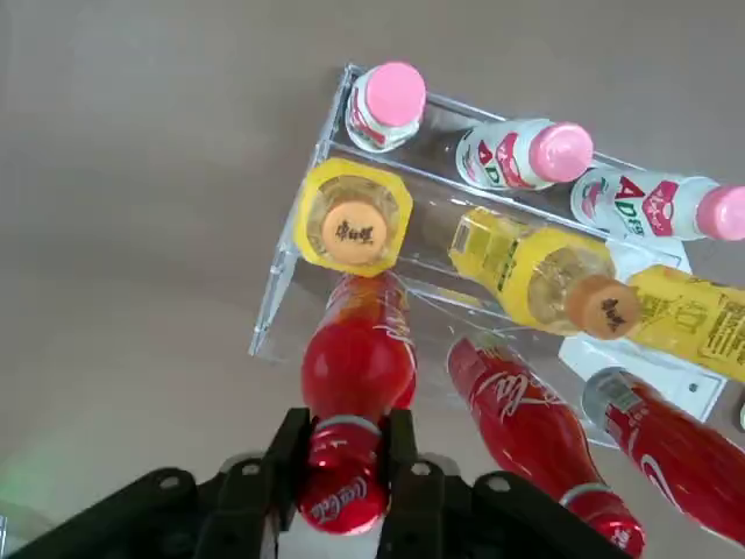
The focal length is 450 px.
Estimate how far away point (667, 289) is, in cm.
25.5
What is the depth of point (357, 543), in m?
0.62
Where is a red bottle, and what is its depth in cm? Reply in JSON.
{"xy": [357, 361], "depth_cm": 17.7}
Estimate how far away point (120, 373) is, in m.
0.54
